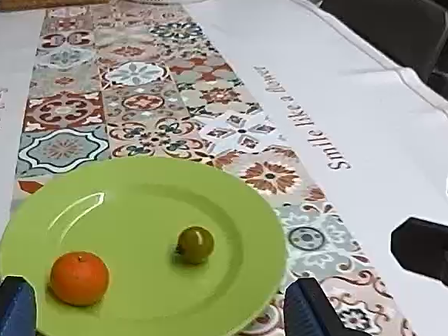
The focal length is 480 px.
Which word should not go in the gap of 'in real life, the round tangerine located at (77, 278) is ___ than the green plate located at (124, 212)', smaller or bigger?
bigger
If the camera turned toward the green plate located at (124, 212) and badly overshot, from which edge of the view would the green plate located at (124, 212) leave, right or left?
right
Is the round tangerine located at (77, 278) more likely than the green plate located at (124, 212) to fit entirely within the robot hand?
yes
